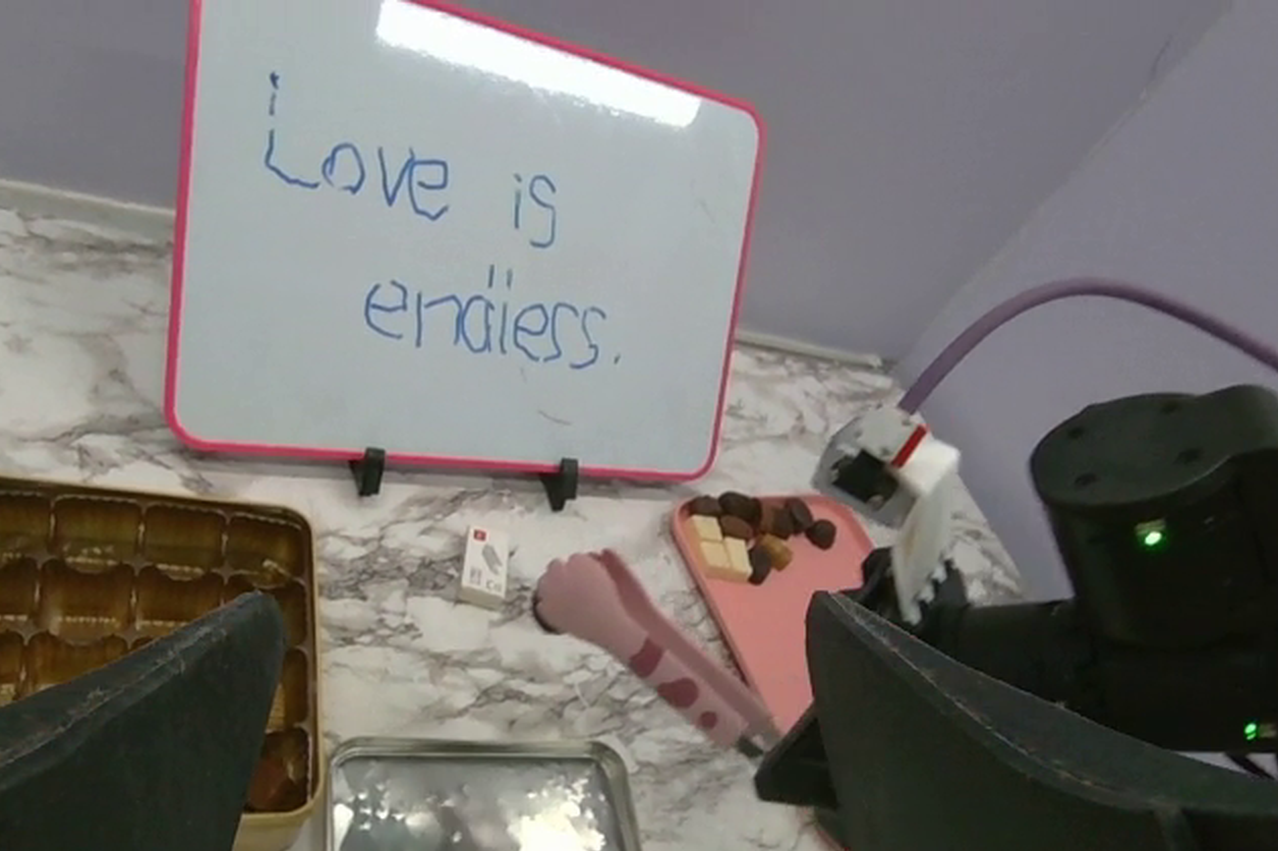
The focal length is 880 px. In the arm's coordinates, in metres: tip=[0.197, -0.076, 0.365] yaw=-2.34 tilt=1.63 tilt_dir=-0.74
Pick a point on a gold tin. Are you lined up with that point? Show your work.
Gold tin: pixel (70, 571)
Where the gripper would land if lowered straight down: below the image
Error right in the image: about -0.127 m
Error up in the image: about 0.190 m
Image right, in the arm's axes = (cos(yaw), sin(yaw)) = (cos(-2.34), sin(-2.34)) = (-0.696, -0.718)
Image up, in the arm's axes = (-sin(yaw), cos(yaw)) = (0.718, -0.696)
Move = error right * image right + error up * image up = -0.127 * (-0.696, -0.718) + 0.190 * (0.718, -0.696) = (0.225, -0.041) m
Goal = tip + move = (0.197, -0.076) + (0.225, -0.041) = (0.422, -0.117) m
Distance to move = sqrt(0.225^2 + (-0.041)^2) = 0.229 m
Lined up (within 0.02 m)? 0.229 >= 0.02, so no
